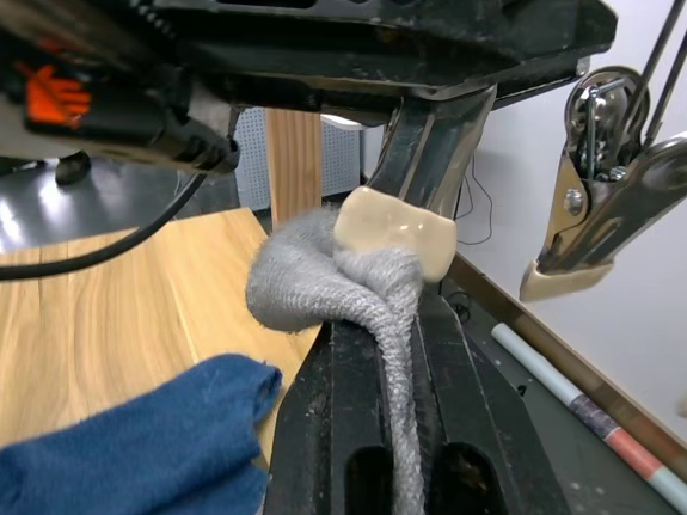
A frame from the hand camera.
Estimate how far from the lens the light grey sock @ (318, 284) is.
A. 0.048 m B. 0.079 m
B
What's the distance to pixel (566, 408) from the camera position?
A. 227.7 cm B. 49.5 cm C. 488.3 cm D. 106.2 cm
D
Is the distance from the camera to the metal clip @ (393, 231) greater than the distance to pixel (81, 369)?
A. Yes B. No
B
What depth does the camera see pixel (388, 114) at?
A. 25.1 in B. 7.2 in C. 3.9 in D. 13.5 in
C
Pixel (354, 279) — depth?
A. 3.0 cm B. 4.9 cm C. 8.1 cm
C
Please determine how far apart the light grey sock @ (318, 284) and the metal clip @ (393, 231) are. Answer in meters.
0.018 m
